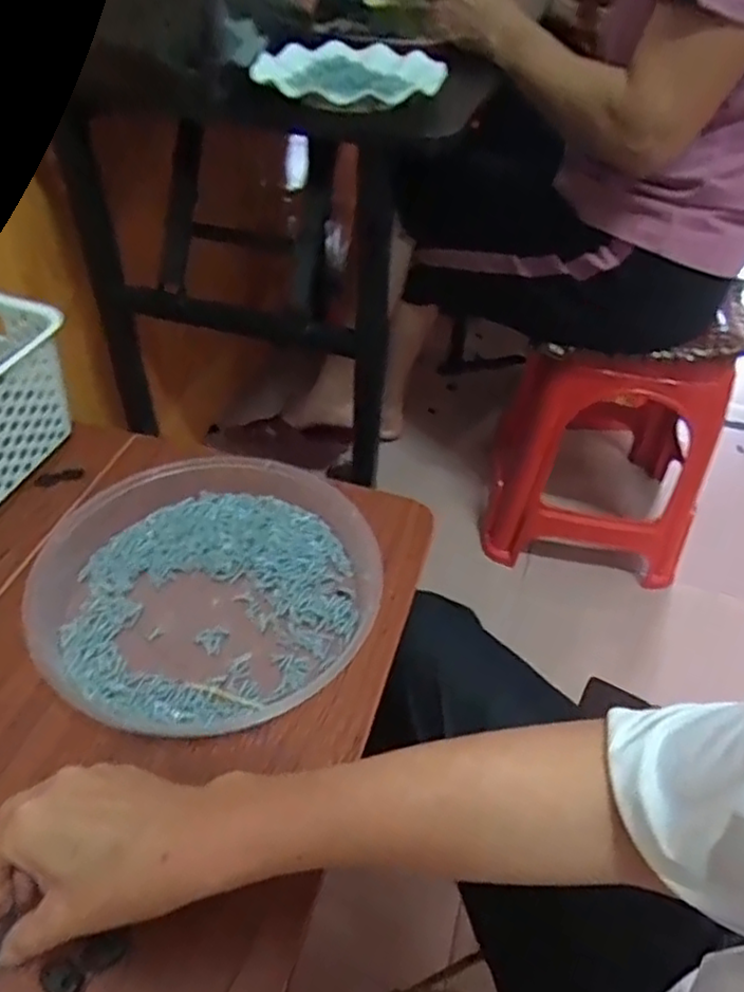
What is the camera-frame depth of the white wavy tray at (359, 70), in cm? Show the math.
Edge pixels: (249, 67), (445, 79)
Physical size across the line of sight: about 19.4 cm
Size in pixels = sqrt((445 - 249)^2 + (79 - 67)^2) = 196 px
Focal length: about 700 px
Depth = focal length * physical size / size in pixels = 700 * 19.4 / 196 = 69.3 cm
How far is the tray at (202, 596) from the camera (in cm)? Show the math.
Edge pixels: (22, 596), (382, 596)
Physical size across the line of sight: about 25.7 cm
Size in pixels = 382 - 22 = 360 px
Depth = focal length * physical size / size in pixels = 700 * 25.7 / 360 = 50.0 cm
